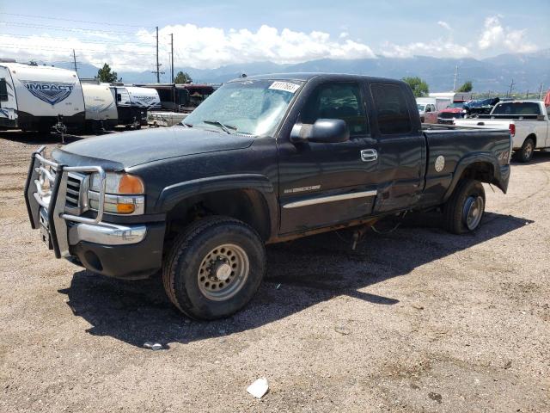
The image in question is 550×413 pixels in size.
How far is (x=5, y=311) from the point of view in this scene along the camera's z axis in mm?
3891

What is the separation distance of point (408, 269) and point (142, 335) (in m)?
2.82

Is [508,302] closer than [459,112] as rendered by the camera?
Yes

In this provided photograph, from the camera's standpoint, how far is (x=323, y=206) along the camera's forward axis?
4387 millimetres

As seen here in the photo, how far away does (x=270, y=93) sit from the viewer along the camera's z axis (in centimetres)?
443

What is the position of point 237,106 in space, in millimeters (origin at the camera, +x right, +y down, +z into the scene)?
(-346, -926, 4543)

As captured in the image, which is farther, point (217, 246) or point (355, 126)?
point (355, 126)

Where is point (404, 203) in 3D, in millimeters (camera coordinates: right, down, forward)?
(1389, -32, 5277)

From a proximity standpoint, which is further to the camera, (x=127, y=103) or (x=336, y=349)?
(x=127, y=103)

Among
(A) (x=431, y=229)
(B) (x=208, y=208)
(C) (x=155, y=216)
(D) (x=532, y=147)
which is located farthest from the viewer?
(D) (x=532, y=147)

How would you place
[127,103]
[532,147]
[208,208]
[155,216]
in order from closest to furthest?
1. [155,216]
2. [208,208]
3. [532,147]
4. [127,103]

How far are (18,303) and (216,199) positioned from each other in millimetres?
1848

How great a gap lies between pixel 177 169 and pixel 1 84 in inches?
657

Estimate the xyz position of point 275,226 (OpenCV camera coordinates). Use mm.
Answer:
(4, 168, 4098)

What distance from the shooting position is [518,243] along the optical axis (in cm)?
618

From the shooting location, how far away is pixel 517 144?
45.5 feet

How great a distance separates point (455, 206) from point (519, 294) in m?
1.84

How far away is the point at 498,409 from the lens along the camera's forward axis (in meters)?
2.86

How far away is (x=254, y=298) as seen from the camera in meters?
4.27

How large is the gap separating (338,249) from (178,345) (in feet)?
8.81

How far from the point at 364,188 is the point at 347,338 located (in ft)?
5.29

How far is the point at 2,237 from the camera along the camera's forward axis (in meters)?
5.88

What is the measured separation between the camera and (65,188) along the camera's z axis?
11.6 ft
